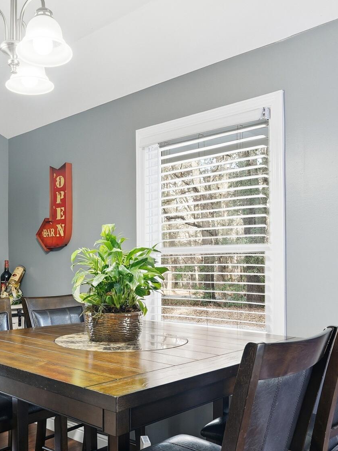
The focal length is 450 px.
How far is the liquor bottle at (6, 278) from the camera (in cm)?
367.0
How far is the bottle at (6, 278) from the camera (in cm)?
367.0
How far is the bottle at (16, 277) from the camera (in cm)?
358.0
